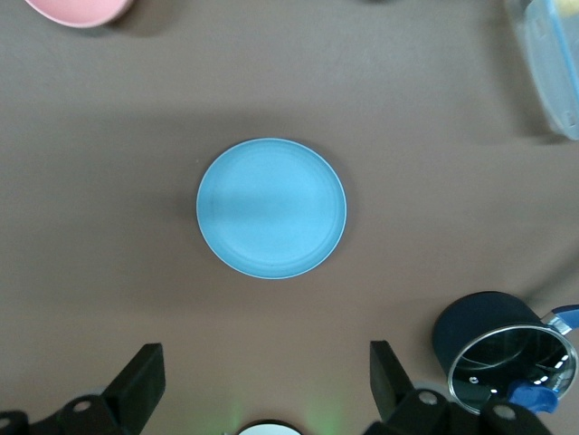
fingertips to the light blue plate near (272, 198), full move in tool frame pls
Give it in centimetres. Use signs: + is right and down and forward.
[-1.2, -5.0, 31.7]
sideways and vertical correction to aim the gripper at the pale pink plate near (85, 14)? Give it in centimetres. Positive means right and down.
[-21.2, -25.6]
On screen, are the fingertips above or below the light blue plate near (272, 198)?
below
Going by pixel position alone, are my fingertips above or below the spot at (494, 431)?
above
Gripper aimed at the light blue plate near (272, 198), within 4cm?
no
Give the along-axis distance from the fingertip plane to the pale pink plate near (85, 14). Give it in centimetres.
24.7
